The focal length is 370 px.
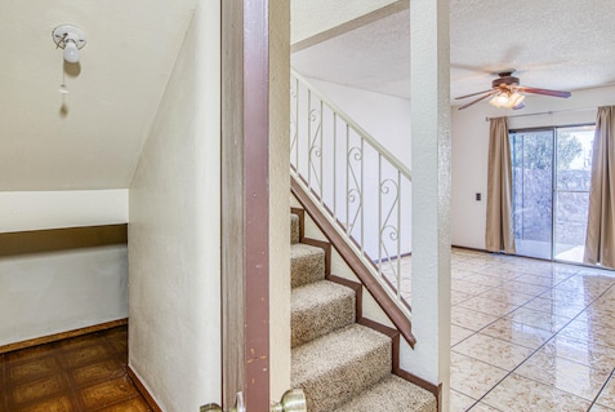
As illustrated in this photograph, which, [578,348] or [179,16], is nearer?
[179,16]

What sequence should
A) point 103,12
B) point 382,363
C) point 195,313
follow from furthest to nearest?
1. point 382,363
2. point 195,313
3. point 103,12

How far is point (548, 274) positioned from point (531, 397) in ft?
9.69

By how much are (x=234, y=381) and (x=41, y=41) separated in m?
1.36

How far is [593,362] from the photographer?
248 cm

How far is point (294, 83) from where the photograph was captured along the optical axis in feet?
10.9

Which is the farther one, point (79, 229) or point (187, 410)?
point (79, 229)

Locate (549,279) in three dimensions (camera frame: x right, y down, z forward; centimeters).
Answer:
(285, 85, 431)

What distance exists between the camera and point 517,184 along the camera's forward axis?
534 centimetres

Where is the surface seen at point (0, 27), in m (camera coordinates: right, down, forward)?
(-1.02, -0.59, 1.24)

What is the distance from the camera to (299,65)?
393cm

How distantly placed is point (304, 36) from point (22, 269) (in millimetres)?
2737

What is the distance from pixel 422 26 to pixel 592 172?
4105 mm

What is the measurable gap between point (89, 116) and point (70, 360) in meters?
1.93

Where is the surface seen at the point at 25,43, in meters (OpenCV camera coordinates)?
(-0.99, -0.58, 1.31)

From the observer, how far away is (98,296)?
130 inches

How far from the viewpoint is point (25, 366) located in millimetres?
2695

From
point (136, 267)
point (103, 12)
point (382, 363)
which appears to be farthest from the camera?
point (136, 267)

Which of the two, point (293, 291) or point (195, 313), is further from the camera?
point (293, 291)

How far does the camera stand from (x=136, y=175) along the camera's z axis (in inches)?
86.9

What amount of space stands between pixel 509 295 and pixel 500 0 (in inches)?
112

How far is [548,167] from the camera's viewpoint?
5.00 meters

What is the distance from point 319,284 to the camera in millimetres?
2324
